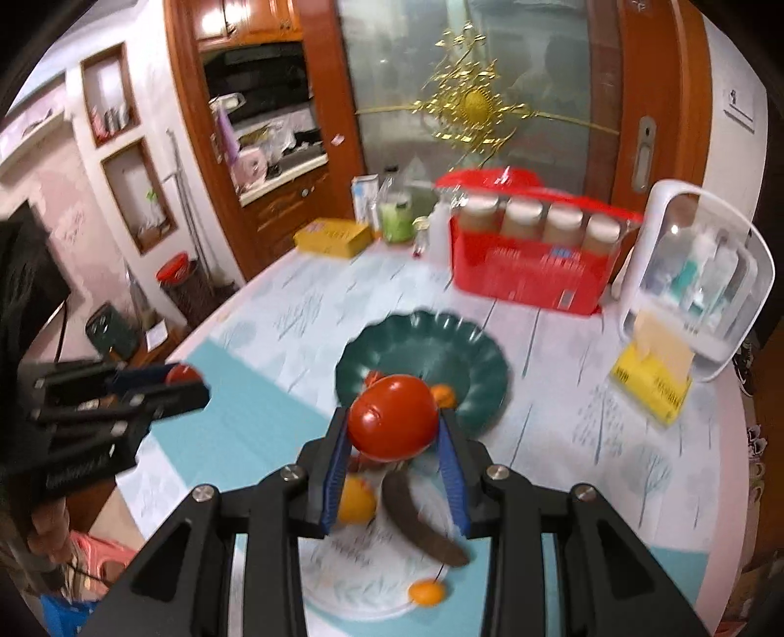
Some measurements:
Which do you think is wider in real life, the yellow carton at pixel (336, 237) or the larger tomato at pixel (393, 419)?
The yellow carton.
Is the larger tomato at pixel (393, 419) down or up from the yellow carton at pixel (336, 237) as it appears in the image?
Down.
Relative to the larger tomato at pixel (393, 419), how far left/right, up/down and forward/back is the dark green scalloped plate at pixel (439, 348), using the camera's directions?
Right by 7.2 cm, then up by 1.2 cm, then forward by 35.5 cm.
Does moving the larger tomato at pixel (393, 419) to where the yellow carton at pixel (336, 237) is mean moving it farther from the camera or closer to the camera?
Farther.
